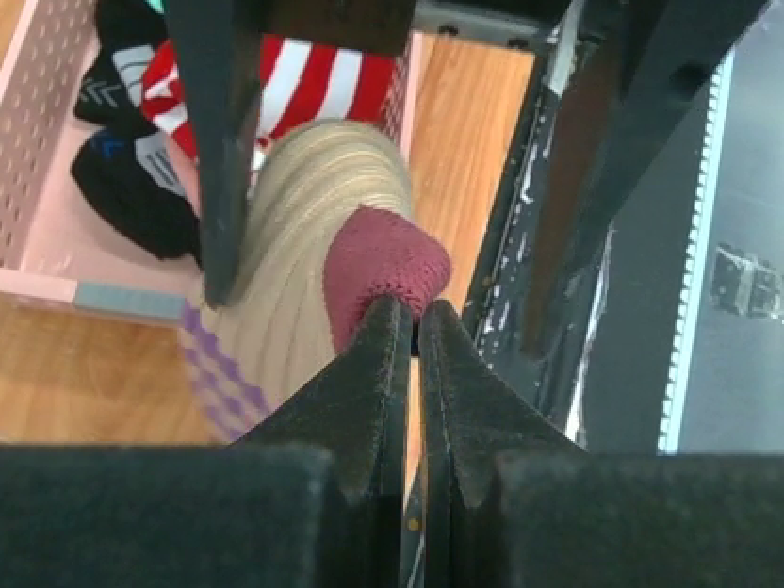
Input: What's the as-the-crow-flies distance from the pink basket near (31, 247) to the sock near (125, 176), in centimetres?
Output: about 6.9 cm
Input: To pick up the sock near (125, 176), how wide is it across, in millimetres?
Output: about 45 mm
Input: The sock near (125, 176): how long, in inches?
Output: about 3.0 in
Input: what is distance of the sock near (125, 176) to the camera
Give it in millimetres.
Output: about 445 mm
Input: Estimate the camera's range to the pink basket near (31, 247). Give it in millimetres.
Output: about 452 mm
